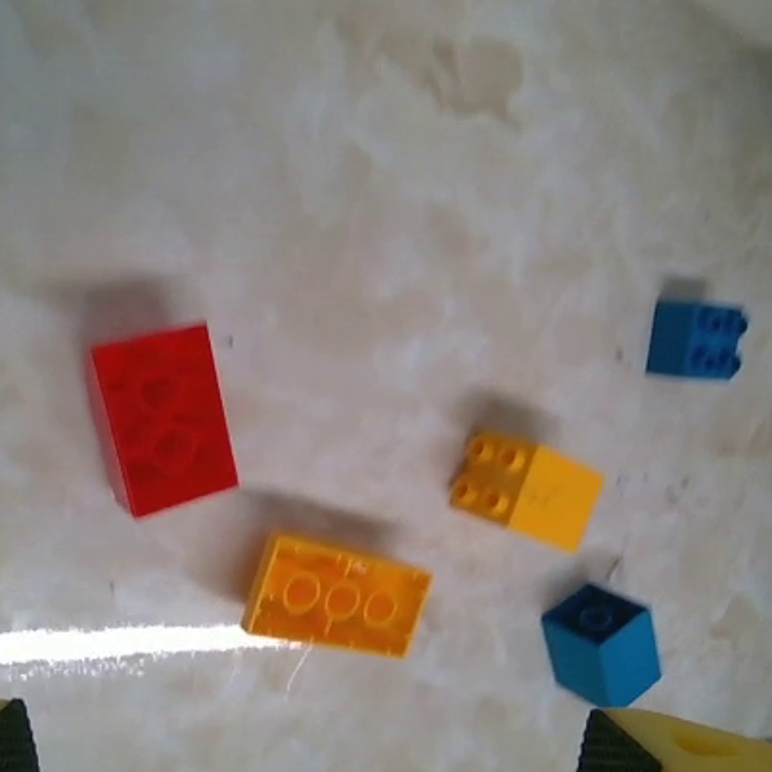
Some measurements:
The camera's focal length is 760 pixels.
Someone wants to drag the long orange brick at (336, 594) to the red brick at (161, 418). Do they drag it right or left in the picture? left
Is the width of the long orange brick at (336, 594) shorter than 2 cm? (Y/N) N
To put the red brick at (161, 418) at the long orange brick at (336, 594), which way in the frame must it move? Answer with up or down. down
